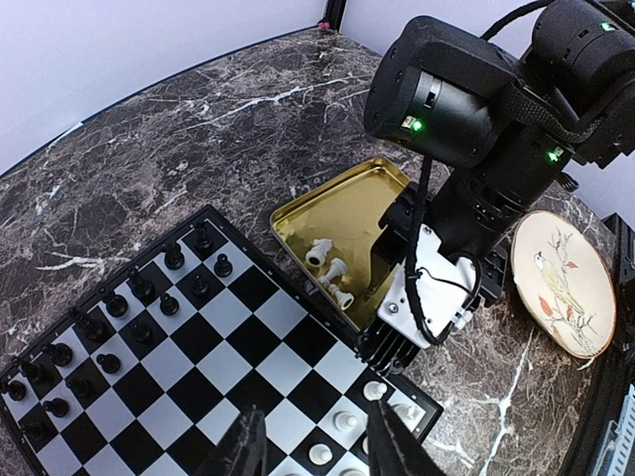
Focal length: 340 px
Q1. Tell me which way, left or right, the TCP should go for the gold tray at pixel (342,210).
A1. Right.

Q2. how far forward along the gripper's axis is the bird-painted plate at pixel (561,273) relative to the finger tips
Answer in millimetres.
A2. 243 millimetres.

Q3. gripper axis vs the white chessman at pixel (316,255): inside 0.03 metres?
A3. No.

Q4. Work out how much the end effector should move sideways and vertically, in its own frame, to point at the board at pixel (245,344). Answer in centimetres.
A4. Left: 5 centimetres / down: 9 centimetres.

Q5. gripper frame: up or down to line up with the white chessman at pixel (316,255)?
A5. Down.

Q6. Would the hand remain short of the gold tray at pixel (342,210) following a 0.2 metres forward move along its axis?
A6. Yes.

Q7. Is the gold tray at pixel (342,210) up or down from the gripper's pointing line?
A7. Down.

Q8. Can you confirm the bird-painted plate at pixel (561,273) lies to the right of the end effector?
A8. Yes.

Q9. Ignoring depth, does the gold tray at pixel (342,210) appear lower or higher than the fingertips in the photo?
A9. Higher.

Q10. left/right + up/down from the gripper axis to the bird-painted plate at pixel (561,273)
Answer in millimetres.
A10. Right: 318 millimetres / down: 95 millimetres.

